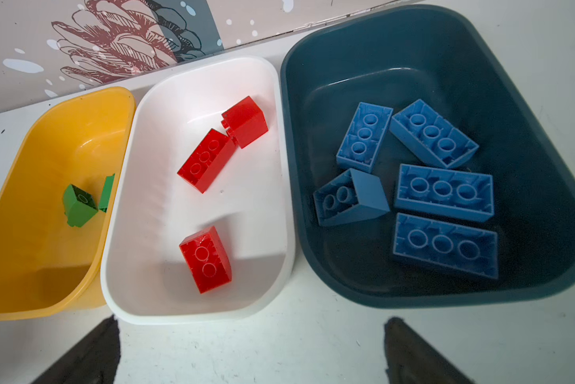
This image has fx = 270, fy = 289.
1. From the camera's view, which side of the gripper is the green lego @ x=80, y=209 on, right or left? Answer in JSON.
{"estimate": "left"}
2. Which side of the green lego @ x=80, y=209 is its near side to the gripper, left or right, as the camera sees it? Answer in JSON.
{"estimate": "right"}
